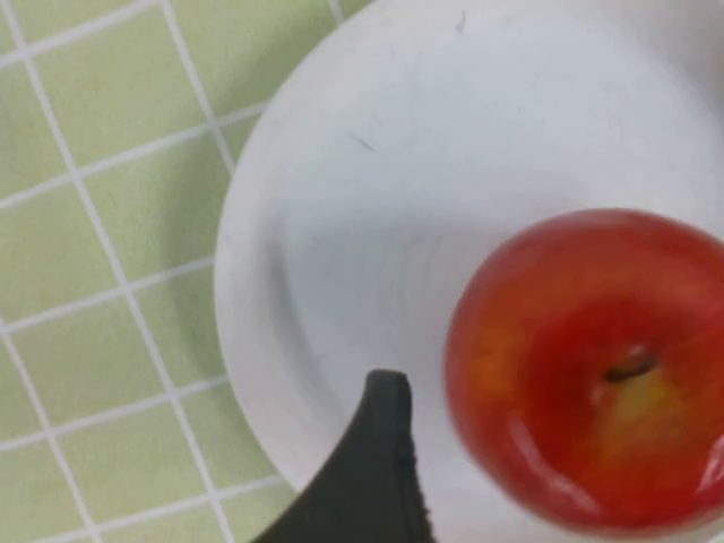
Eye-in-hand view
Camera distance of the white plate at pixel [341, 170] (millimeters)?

About 227 millimeters.

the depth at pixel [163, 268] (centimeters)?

That's 24.5 centimeters.

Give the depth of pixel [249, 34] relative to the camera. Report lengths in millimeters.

Depth: 227 millimeters.

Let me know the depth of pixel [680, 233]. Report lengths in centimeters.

I'd estimate 16.4 centimeters.

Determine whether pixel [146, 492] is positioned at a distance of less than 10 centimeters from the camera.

no

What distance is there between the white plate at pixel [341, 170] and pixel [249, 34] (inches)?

That's roughly 2.1 inches.

